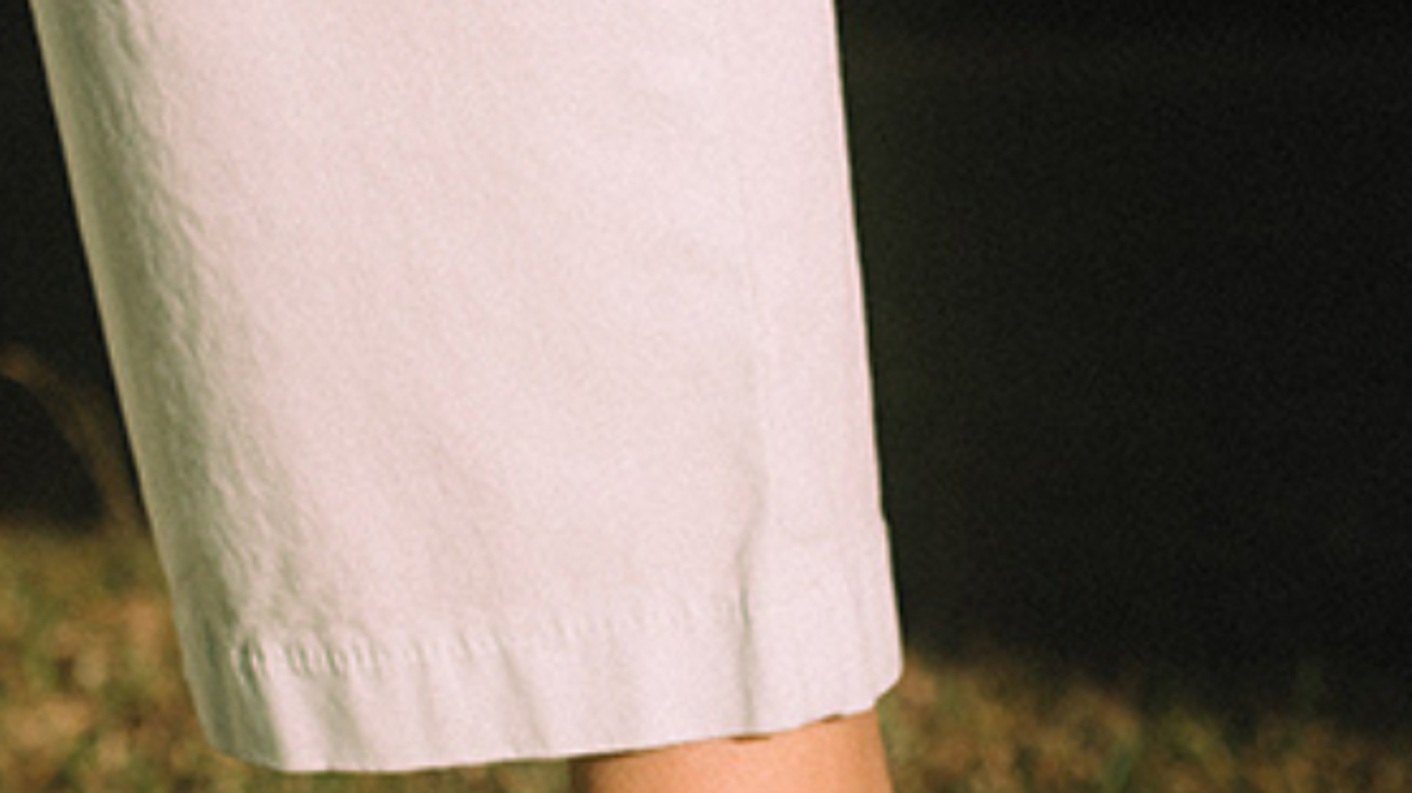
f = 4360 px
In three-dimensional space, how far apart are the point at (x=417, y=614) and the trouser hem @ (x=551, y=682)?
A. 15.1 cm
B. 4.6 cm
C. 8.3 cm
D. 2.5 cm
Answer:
D
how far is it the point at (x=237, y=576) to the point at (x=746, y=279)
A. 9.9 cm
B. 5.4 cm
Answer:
A
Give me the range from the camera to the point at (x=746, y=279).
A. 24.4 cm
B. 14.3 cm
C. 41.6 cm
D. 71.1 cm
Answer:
D
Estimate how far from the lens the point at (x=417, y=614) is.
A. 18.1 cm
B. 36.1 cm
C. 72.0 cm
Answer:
C
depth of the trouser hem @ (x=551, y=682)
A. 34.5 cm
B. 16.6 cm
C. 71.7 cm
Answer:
C
